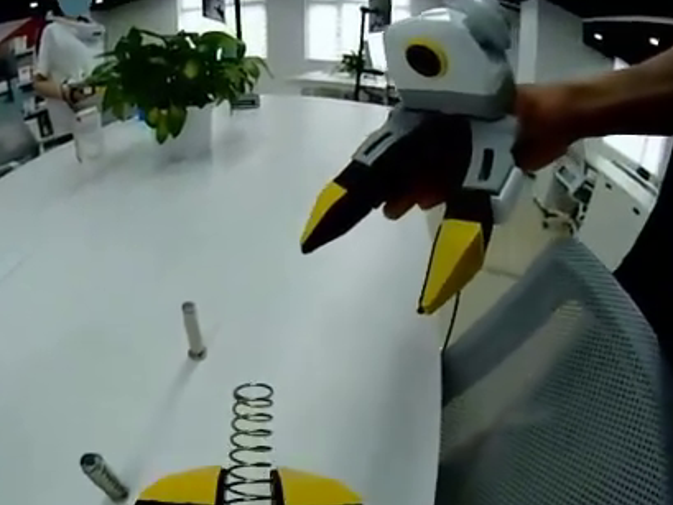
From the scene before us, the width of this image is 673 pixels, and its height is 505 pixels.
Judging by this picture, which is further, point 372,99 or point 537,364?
point 372,99

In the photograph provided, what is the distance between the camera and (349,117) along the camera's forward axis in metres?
1.287

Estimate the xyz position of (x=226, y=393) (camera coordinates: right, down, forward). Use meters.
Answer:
(-0.086, 0.113, 0.252)

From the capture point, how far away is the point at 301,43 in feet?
15.648

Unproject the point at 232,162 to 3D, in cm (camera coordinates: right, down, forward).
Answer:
(-21.6, -20.3, 72.2)

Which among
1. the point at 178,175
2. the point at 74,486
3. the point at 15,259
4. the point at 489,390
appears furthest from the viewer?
the point at 178,175

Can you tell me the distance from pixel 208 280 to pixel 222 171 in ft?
1.189

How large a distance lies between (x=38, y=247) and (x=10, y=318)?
0.565 ft

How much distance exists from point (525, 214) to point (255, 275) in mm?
3166

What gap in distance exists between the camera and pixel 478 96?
0.178 metres

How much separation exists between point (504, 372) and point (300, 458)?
0.190 meters

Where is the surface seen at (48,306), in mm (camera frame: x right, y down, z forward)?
(-326, 51, 296)

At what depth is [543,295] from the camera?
252 millimetres

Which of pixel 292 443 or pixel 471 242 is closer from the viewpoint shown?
pixel 471 242

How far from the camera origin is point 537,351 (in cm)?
24.9

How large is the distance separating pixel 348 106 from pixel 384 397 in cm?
154.4

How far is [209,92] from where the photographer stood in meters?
0.664

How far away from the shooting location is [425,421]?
25.7 centimetres

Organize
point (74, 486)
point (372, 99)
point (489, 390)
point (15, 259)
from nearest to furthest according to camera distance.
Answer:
point (74, 486), point (489, 390), point (15, 259), point (372, 99)

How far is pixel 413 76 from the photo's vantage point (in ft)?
0.640

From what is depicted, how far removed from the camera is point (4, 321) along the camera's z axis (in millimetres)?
262

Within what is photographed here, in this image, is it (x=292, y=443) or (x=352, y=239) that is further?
(x=352, y=239)

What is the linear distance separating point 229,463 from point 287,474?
14.7 cm
